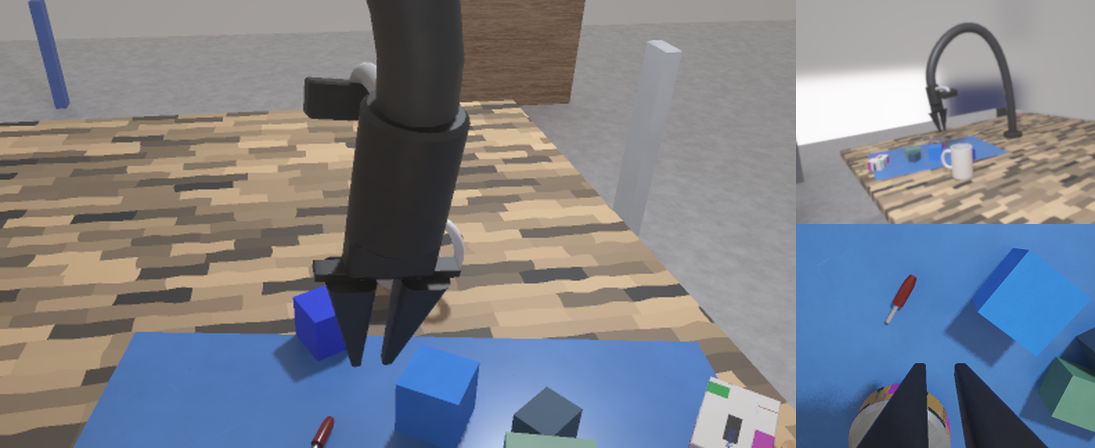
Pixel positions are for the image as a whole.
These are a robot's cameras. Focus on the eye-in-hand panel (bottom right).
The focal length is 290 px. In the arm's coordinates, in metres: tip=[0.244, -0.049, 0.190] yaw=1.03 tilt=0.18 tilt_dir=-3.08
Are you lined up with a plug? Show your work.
Plug: pixel (902, 295)
Spot straight below the gripper: (944, 321)
Offset right in the image ≈ -0.033 m
Offset up in the image ≈ 0.023 m
Image right, in the arm's axes = (cos(yaw), sin(yaw)) = (cos(1.03), sin(1.03)) = (0.515, 0.857)
Image up, in the arm's axes = (-sin(yaw), cos(yaw)) = (-0.857, 0.515)
Move = offset right * image right + offset up * image up = -0.033 * (0.515, 0.857) + 0.023 * (-0.857, 0.515) = (-0.037, -0.016) m
Goal = tip + move = (0.244, -0.049) + (-0.037, -0.016) = (0.207, -0.065) m
Distance to move = sqrt((-0.037)^2 + (-0.016)^2) = 0.040 m
Lined up (within 0.02 m)? 0.040 >= 0.02, so no
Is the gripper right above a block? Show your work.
Block: pixel (1029, 299)
Spot straight below the gripper: (944, 321)
Offset right in the image ≈ 0.053 m
Offset up in the image ≈ 0.030 m
Image right, in the arm's axes = (cos(yaw), sin(yaw)) = (cos(1.03), sin(1.03)) = (0.515, 0.857)
Image up, in the arm's axes = (-sin(yaw), cos(yaw)) = (-0.857, 0.515)
Move = offset right * image right + offset up * image up = 0.053 * (0.515, 0.857) + 0.030 * (-0.857, 0.515) = (0.002, 0.061) m
Goal = tip + move = (0.244, -0.049) + (0.002, 0.061) = (0.246, 0.012) m
Distance to move = sqrt(0.002^2 + 0.061^2) = 0.061 m
Lined up (within 0.02 m)? 0.061 >= 0.02, so no
